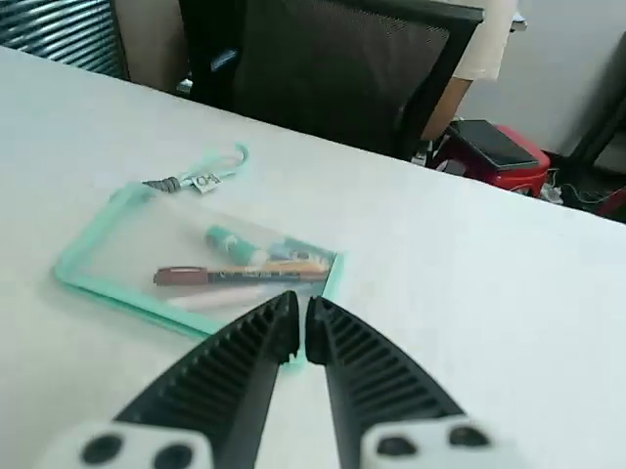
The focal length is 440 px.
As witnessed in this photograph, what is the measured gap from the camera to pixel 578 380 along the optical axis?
354 millimetres

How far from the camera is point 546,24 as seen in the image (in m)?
1.668

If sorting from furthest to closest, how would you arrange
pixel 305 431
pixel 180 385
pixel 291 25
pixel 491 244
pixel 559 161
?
pixel 559 161, pixel 291 25, pixel 491 244, pixel 305 431, pixel 180 385

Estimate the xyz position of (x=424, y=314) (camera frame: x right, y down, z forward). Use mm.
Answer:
(99, 73, 374)

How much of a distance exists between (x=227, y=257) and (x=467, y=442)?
32.0 cm

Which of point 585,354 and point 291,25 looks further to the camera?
point 291,25

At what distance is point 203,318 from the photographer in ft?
1.098

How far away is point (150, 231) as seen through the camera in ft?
1.264

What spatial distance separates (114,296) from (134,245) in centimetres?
5.2

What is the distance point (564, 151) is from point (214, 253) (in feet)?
6.776

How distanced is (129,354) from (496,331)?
28.8 centimetres

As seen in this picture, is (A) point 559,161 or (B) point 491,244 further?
(A) point 559,161

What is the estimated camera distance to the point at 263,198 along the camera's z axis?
0.442 m

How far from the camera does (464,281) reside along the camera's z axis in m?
0.410

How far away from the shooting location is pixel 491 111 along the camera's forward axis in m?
1.927

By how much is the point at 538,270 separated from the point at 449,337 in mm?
146

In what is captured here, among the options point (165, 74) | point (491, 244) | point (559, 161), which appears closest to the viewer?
point (491, 244)

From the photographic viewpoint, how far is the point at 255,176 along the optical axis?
18.34 inches

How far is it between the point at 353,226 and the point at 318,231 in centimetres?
3.8

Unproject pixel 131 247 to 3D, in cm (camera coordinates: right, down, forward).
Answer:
(-14.6, 1.7, 36.9)

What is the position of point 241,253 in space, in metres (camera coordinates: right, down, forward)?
(-0.058, 0.023, 0.388)

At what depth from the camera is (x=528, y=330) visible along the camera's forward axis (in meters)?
0.382
